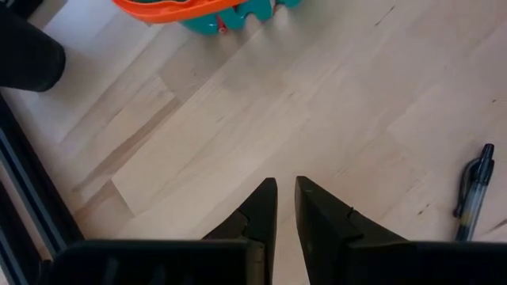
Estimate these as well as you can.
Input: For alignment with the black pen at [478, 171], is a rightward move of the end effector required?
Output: Yes.
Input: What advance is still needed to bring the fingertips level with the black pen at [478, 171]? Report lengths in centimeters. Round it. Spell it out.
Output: Six centimetres.
